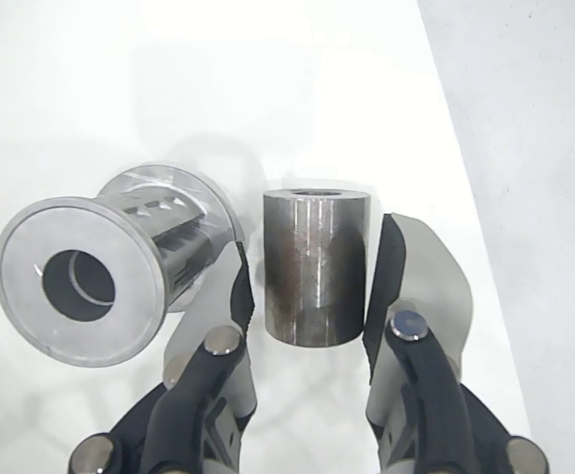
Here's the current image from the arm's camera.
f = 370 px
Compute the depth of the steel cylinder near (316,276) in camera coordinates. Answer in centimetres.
11
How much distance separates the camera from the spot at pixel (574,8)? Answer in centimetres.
55
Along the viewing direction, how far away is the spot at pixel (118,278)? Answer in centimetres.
10
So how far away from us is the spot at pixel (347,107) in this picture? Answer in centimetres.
14
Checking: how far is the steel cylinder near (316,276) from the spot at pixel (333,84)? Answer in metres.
0.07
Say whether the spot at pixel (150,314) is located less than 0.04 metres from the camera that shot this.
No
